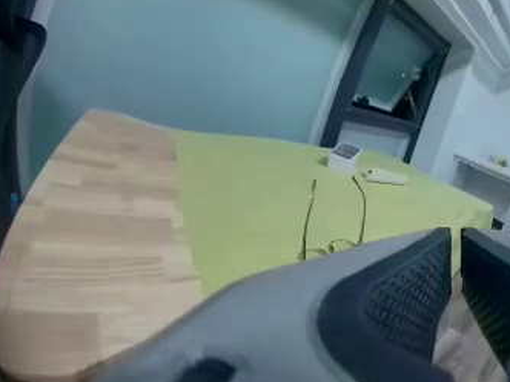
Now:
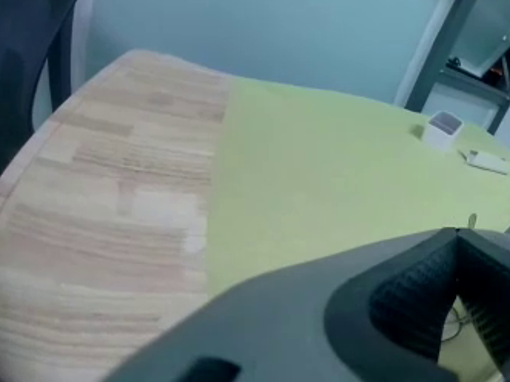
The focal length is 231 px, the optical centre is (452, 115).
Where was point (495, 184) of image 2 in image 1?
[389, 192]
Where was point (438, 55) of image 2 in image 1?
[344, 97]
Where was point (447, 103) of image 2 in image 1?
[356, 137]
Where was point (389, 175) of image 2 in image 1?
[299, 189]
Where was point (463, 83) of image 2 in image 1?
[370, 118]
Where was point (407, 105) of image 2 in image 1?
[322, 143]
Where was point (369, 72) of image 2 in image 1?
[284, 118]
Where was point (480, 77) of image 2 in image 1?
[389, 111]
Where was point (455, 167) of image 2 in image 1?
[355, 183]
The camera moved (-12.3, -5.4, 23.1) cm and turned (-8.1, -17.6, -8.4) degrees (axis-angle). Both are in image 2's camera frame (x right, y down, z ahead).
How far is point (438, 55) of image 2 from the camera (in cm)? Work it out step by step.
Same point in image 1: (344, 97)
Lens distortion: too large to triangulate
Depth by eye ≈ 121.1 cm
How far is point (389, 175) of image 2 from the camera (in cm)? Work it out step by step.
Same point in image 1: (299, 189)
Lens distortion: too large to triangulate
Depth by eye ≈ 45.1 cm
